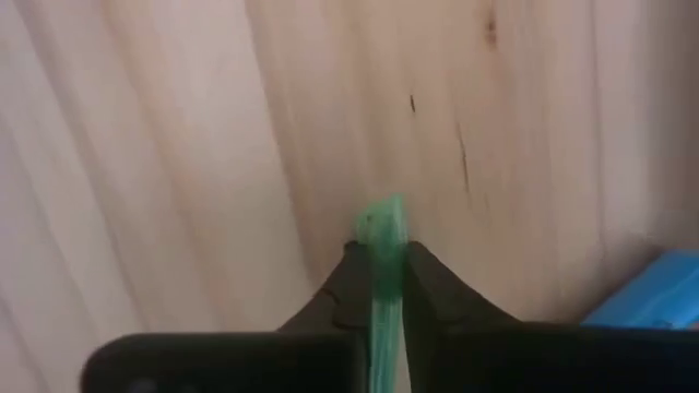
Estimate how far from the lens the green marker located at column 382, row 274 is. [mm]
Close to 98mm.
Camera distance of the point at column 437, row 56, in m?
I'd estimate 0.091m.
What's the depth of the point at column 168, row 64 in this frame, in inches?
Roughly 3.5in from the viewpoint.
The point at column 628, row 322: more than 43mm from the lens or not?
Yep.
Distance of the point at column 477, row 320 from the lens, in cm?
It's 6.1cm away.
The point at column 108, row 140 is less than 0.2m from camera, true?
Yep.
